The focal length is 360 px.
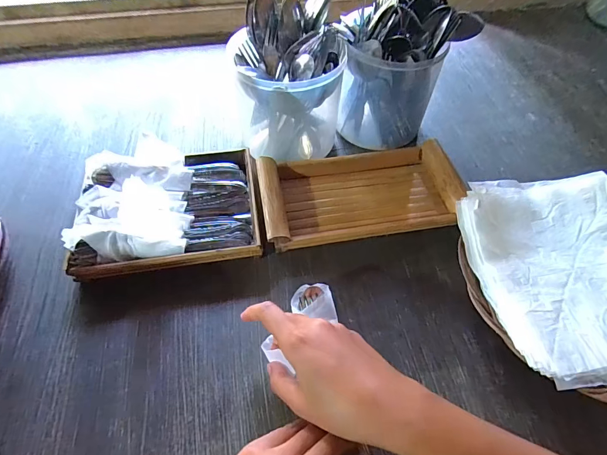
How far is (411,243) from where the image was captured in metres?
0.429

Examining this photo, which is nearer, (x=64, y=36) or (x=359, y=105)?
(x=359, y=105)

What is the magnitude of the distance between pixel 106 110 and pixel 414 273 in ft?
1.750

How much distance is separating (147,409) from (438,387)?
10.65 inches

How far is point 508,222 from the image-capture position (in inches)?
15.63

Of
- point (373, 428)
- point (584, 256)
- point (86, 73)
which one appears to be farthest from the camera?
point (86, 73)

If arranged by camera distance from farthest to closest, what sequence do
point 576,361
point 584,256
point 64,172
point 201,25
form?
point 201,25, point 64,172, point 584,256, point 576,361

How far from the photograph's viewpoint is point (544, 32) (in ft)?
2.392

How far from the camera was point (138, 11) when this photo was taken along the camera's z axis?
668mm

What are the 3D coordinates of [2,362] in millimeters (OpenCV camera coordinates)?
(-291, 131, 343)

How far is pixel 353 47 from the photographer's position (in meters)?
0.425

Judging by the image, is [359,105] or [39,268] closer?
[39,268]

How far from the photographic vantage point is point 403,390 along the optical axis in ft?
0.813

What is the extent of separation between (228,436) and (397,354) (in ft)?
0.573

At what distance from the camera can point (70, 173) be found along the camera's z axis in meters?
0.493

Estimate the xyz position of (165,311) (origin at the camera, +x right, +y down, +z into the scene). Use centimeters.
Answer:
(-14.6, 8.9, 37.5)

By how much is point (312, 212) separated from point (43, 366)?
0.318 metres

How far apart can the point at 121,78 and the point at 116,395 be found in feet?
1.738

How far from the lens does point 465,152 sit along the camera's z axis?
1.746 ft

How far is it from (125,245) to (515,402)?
0.417 meters

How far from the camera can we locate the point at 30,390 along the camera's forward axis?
0.328 meters

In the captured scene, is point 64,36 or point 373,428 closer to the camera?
point 373,428

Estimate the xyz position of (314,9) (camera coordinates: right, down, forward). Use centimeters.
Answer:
(1.3, -26.2, 42.8)
